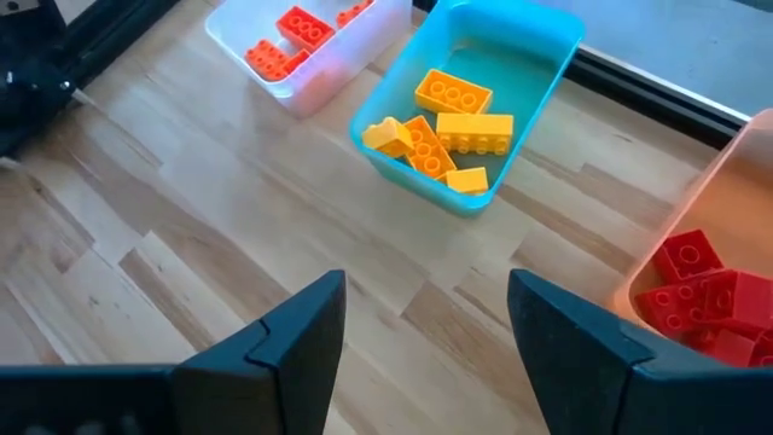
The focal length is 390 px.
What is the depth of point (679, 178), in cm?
32.9
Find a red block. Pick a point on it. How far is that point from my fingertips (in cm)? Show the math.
Where the fingertips would meet: pixel (432, 286), depth ≈ 10.9 cm
Red block: pixel (685, 259), depth ≈ 28.8 cm
Ahead = object depth − fingertip depth = 28.8 − 10.9 = 17.9 cm
Right of the fingertips ≈ 20.5 cm
Down from the fingertips ≈ 1.1 cm
Straight-line distance = √(ahead² + right² + down²) = √(17.9² + 20.5² + 1.1²) = 27.2 cm
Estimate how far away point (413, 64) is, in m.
0.36
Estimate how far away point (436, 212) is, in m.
0.35
